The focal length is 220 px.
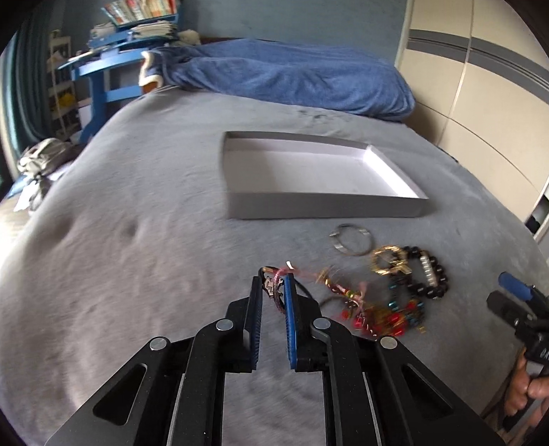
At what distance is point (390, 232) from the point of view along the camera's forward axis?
0.839 feet

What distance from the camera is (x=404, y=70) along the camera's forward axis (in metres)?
1.391

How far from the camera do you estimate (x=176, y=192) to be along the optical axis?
0.844 feet

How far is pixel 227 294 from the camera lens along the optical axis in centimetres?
16.6

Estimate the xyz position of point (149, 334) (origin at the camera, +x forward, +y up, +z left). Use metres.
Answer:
(0.126, -0.082, 0.093)

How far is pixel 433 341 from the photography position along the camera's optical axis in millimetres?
142

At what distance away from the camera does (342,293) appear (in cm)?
17.8

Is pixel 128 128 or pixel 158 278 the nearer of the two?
pixel 158 278

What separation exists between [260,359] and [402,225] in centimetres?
25.6

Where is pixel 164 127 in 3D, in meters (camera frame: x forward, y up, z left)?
(0.434, 0.229, 0.260)

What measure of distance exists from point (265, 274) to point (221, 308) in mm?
44

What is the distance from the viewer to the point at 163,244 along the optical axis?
194mm

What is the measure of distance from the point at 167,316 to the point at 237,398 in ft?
0.263

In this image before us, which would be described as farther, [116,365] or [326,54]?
[326,54]

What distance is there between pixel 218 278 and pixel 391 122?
118.9 centimetres

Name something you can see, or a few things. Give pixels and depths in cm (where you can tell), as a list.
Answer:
- empty grey tray (323, 207): 24.2 cm
- silver ring (353, 240)
- pink cord bracelet (278, 291)

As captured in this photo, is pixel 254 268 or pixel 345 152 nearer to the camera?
pixel 254 268

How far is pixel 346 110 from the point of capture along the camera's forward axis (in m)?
0.907
